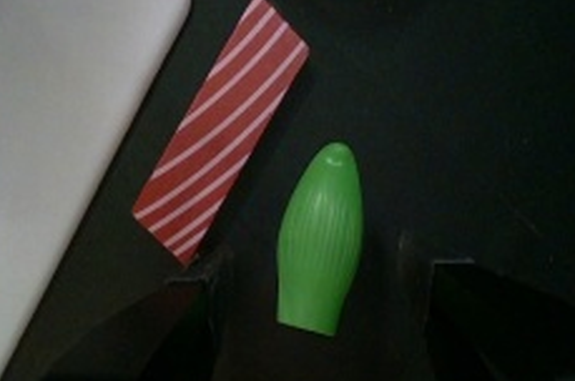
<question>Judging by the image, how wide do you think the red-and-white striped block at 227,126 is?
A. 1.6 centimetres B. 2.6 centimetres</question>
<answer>B</answer>
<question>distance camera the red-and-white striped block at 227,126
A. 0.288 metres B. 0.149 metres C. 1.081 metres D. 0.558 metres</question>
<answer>B</answer>
